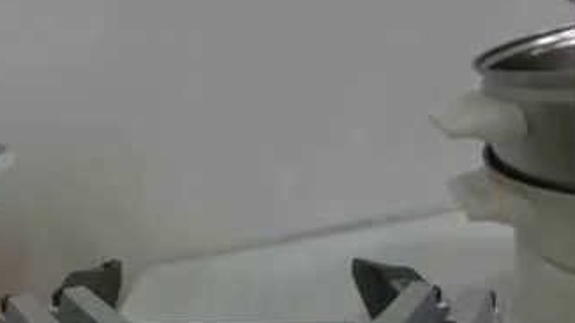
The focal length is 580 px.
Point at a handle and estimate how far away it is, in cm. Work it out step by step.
Location: (487, 119)
Opposite edges: (438, 111), (526, 124)
Apparent span = sqrt((526 - 438)^2 + (124 - 111)^2) = 89 px
Real span: about 5.9 cm
Depth = focal length * real span / apparent span = 580 * 5.9 / 89 = 38.4 cm
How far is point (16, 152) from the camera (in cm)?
81.5
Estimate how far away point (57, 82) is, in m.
0.79
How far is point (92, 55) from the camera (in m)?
0.78
